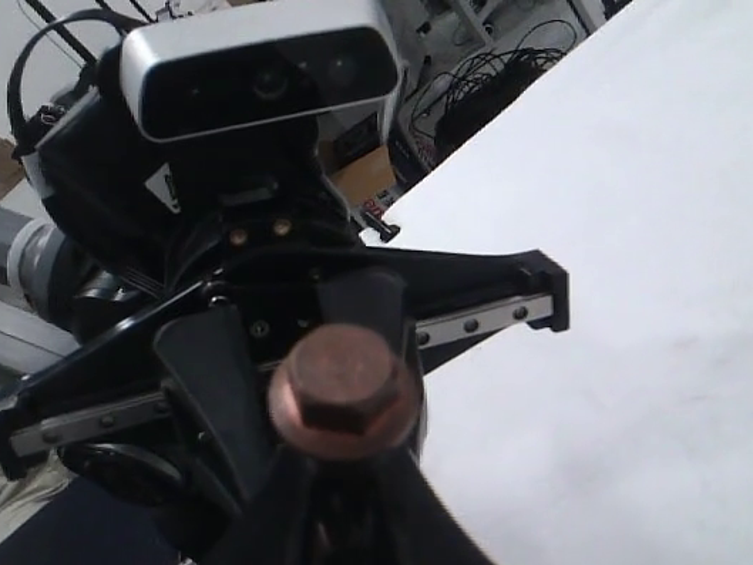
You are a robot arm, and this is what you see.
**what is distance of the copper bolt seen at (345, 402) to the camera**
I'd estimate 9.3 centimeters.

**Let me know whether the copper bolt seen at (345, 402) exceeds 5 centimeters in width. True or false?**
false

